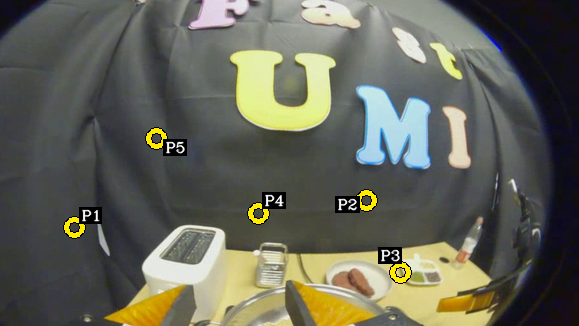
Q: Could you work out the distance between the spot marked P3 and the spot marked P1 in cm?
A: 121.5cm.
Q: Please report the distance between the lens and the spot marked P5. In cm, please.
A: 60.5cm.
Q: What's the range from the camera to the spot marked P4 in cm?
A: 68.0cm.
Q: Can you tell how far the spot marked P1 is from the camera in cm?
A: 38.2cm.
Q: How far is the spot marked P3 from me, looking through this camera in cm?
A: 58.2cm.
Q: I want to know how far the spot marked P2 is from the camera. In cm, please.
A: 74.4cm.
